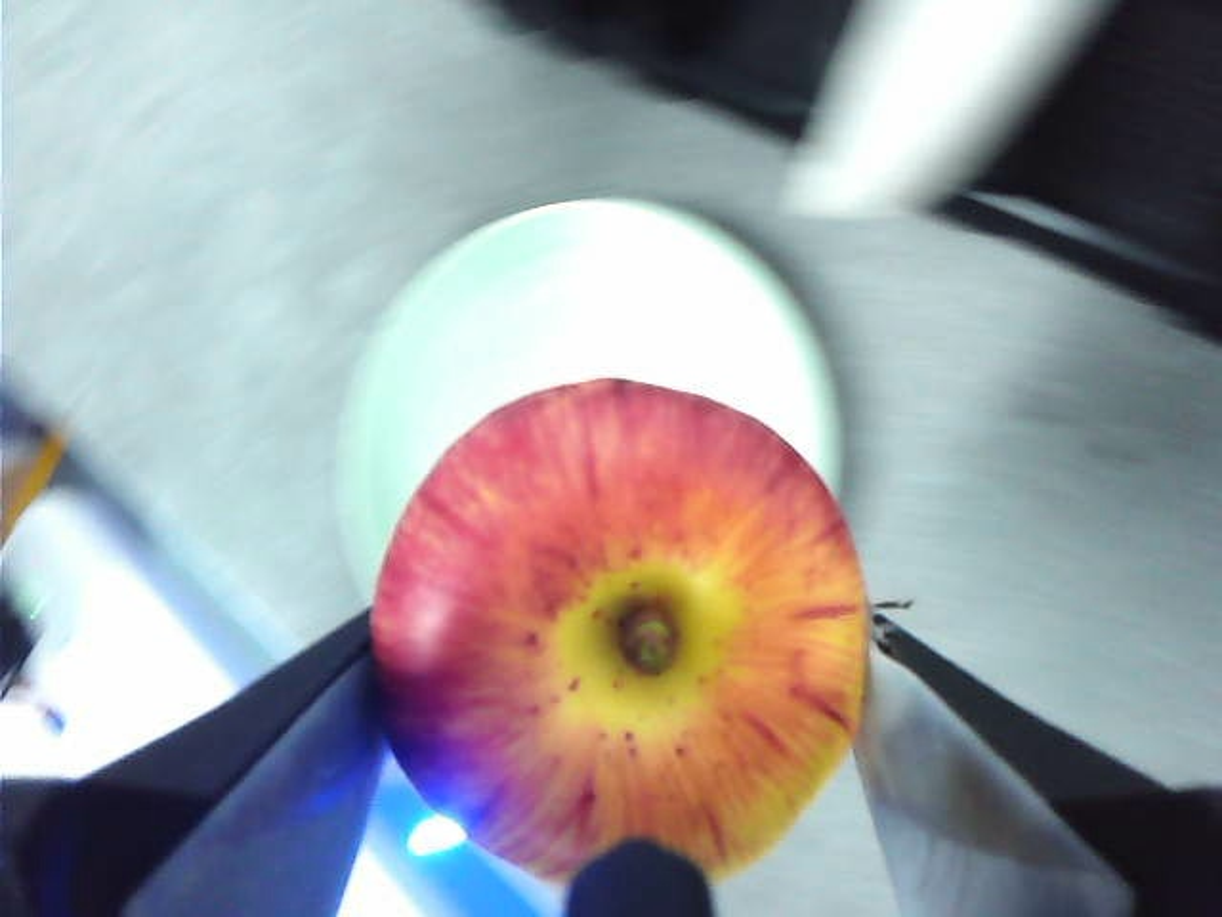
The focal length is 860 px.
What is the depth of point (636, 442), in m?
0.118
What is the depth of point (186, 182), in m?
0.465
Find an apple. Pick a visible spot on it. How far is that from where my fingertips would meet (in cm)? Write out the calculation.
Where the fingertips would meet: pixel (625, 621), depth ≈ 13.4 cm
Apple: pixel (621, 621), depth ≈ 11.7 cm
Ahead = object depth - fingertip depth = 11.7 - 13.4 = -1.7 cm
Right of the fingertips ≈ -0.1 cm
Down from the fingertips ≈ -0.3 cm
Straight-line distance = √(ahead² + right² + down²) = √((-1.7)² + (-0.1)² + (-0.3)²) = 1.7 cm
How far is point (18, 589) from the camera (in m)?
0.472
